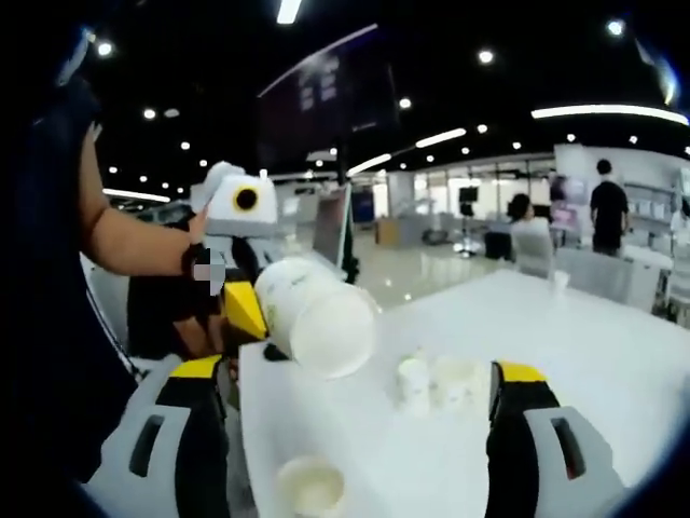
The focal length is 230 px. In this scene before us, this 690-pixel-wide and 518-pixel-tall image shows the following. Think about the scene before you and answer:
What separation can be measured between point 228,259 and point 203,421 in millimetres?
192

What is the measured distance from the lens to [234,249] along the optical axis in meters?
0.249

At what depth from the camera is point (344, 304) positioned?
0.131m

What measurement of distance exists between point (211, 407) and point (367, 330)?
9.5cm

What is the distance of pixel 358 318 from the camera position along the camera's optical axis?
0.430 feet

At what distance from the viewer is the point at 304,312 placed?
0.412 feet

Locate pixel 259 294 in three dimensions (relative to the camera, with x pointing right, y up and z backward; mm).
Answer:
(-78, -29, -183)

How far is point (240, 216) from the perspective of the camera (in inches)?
9.49

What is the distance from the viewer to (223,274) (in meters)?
0.198

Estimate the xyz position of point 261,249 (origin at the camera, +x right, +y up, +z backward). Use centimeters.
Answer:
(-10.4, 1.2, -25.3)

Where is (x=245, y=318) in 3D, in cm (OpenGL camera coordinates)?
(-8.7, -4.8, -17.1)

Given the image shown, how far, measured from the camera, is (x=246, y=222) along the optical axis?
0.811 feet

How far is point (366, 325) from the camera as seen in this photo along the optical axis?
5.17 inches

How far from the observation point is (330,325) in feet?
0.422
